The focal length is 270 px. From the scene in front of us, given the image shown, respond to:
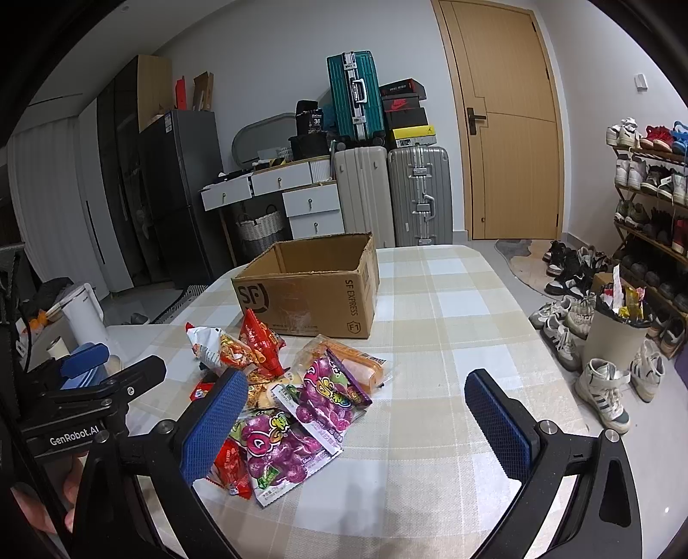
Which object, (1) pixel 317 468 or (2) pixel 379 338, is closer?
(1) pixel 317 468

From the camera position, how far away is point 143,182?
1.677m

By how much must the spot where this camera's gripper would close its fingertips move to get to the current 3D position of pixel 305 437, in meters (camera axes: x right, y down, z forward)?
(-0.048, 0.094, 0.090)

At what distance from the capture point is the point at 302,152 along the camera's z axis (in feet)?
5.129

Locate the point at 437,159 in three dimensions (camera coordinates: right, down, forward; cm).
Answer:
(51.9, -88.0, 145.5)

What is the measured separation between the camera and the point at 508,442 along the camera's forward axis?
6.4cm

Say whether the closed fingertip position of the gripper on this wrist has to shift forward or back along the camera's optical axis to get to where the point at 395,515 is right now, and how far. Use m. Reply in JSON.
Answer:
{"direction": "forward", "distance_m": 0.035}

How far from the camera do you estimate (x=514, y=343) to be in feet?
1.083

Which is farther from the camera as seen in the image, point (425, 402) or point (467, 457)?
point (425, 402)

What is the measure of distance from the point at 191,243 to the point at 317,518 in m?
2.311

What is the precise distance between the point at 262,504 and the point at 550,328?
3.916 ft

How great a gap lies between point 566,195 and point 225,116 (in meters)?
3.268

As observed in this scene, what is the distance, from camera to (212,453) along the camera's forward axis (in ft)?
0.222

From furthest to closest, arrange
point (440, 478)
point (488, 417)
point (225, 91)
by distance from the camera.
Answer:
point (225, 91) → point (440, 478) → point (488, 417)

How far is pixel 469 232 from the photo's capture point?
210.7cm

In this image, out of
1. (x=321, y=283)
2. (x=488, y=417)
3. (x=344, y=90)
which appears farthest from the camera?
(x=344, y=90)

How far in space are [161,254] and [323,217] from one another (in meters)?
1.728

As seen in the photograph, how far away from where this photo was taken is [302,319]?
39.2cm

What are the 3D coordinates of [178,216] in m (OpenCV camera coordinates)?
(-1.513, -0.693, 1.796)

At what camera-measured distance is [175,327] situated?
491 millimetres

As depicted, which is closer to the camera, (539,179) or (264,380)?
(264,380)

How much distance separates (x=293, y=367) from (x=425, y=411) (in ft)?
0.601

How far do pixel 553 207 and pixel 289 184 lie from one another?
2299 mm

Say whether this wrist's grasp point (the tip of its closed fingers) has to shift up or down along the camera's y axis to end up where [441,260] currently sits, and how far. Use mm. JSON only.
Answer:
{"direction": "up", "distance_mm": 127}

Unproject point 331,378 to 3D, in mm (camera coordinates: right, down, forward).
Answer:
(-26, 85, 271)

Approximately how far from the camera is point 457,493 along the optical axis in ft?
0.563

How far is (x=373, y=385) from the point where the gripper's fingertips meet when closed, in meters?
0.170
